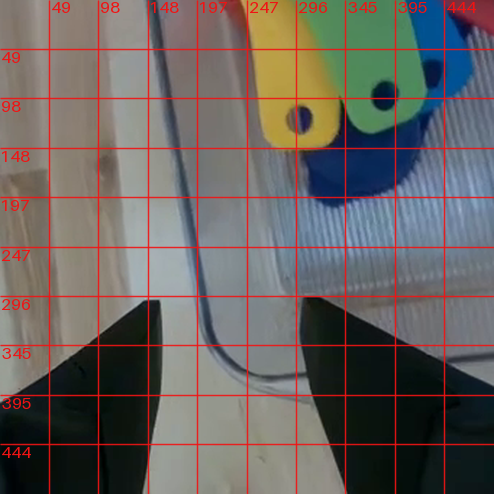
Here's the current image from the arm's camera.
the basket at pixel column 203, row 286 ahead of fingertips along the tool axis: 4.9 in
